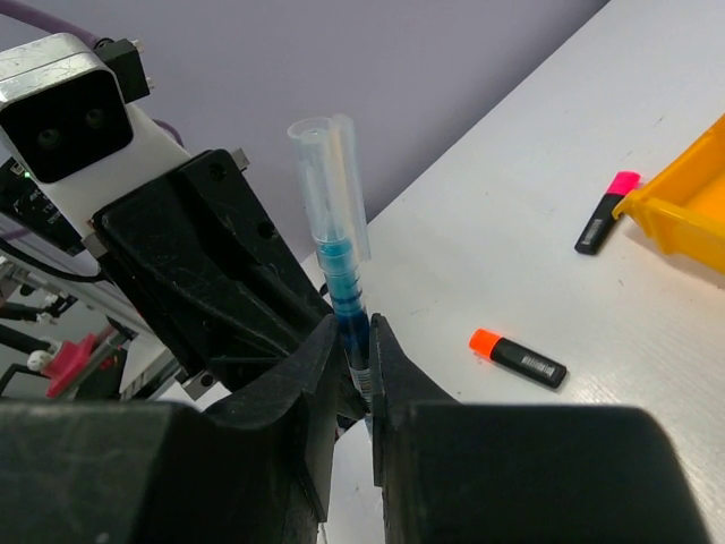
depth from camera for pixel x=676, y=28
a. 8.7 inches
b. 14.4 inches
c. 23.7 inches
c
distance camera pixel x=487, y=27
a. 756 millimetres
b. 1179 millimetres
a
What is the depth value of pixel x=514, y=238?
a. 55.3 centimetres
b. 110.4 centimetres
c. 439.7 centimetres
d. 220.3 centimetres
a
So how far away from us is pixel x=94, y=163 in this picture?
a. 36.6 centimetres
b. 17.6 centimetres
b
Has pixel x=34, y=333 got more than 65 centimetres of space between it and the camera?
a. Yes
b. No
a
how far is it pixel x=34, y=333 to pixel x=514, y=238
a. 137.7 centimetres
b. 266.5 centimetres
a
